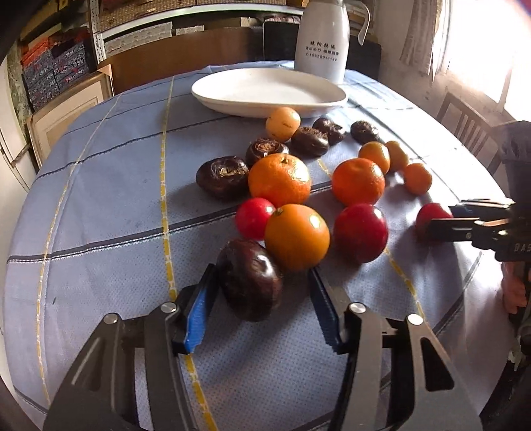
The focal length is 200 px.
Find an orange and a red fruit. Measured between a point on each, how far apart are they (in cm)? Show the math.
Orange: pixel (297, 235), depth: about 9.9 cm
Red fruit: pixel (360, 228), depth: about 11.8 cm
Gap across the image: about 4.4 cm
Depth gap = 11.8 - 9.9 = 1.9 cm
Total distance = sqrt(gap across the image^2 + depth gap^2) = sqrt(4.4^2 + 1.9^2) = 4.8 cm
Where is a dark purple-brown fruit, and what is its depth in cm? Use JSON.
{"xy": [249, 277], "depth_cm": 9.0}
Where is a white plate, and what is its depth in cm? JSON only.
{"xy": [253, 92], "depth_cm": 32.1}
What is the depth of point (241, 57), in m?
0.916
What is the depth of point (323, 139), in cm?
19.8
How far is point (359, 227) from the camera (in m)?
0.118
